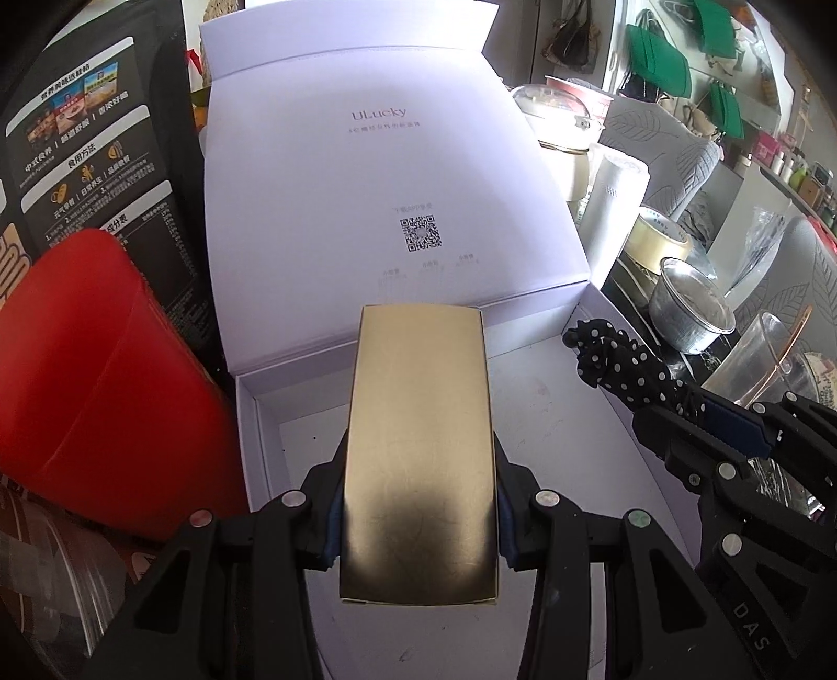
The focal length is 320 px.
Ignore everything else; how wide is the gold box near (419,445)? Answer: About 4.4 cm, judging by the image.
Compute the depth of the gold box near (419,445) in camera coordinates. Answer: 9.2 cm.
